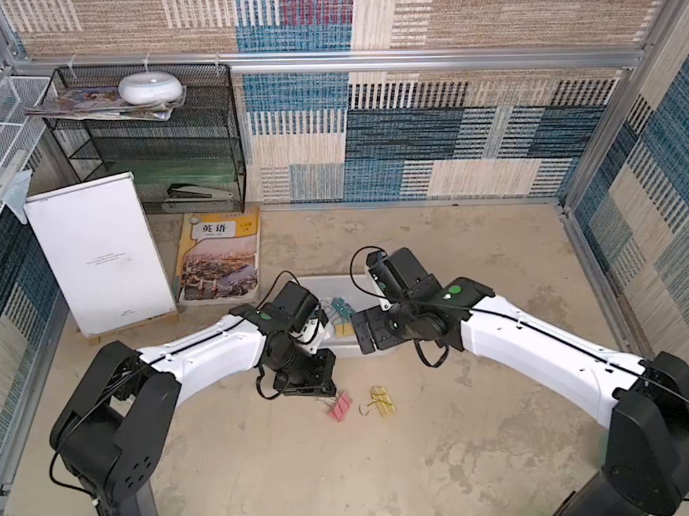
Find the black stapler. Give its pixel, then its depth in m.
(180, 189), 1.124 m
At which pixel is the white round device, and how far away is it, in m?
(151, 88), 0.877 m
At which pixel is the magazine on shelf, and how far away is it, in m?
(106, 103), 0.917 m
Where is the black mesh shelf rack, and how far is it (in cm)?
(188, 162), 111.5 cm
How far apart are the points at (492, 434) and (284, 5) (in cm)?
83.4
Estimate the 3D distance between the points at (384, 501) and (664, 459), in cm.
47.1
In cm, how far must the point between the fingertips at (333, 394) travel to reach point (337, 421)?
5.0
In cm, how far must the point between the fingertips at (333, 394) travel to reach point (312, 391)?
8.6
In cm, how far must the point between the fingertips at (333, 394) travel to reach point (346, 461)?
11.4
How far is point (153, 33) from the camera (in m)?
0.924
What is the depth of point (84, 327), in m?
0.935
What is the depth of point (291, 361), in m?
0.767
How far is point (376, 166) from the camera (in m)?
1.189
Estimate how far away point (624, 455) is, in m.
0.460
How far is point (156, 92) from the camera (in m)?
0.889
